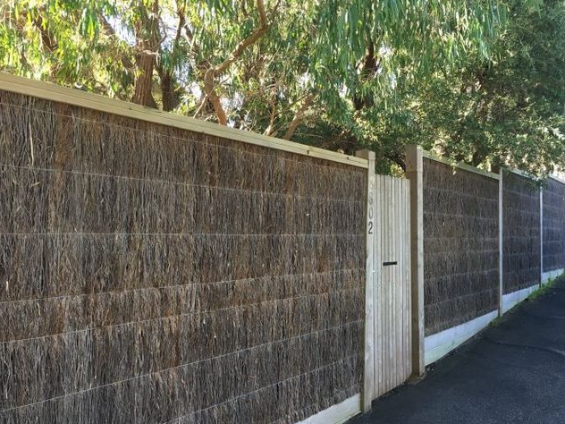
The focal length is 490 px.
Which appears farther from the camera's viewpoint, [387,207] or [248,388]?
[387,207]

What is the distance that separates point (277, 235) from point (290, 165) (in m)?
0.55

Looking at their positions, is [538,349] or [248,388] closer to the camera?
[248,388]

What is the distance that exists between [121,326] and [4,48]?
12.2ft

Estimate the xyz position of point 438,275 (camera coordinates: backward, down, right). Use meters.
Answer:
(-5.88, 0.77, 1.88)

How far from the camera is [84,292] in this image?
2374 mm

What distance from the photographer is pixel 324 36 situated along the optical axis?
12.0 feet

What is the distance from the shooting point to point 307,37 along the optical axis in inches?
179

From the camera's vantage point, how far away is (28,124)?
2.20 meters

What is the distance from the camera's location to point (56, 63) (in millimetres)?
5103

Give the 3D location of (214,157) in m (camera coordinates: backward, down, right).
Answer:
(-3.06, -0.33, -0.42)

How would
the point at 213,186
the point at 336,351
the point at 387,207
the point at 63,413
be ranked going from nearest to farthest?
the point at 63,413
the point at 213,186
the point at 336,351
the point at 387,207

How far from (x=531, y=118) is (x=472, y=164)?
100cm

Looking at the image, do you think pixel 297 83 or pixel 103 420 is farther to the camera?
pixel 297 83

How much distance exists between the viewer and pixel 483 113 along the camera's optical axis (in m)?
7.34

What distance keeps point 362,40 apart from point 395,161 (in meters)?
5.11

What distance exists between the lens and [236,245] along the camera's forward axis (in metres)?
3.19

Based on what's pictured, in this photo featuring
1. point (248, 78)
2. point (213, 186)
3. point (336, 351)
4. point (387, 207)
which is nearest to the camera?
point (213, 186)

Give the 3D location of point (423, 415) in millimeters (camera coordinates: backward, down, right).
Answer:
(-4346, 1822, 1262)

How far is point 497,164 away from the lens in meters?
7.14

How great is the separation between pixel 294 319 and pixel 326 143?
16.0 ft

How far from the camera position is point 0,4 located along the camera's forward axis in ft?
13.9

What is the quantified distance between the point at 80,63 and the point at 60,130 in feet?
9.63
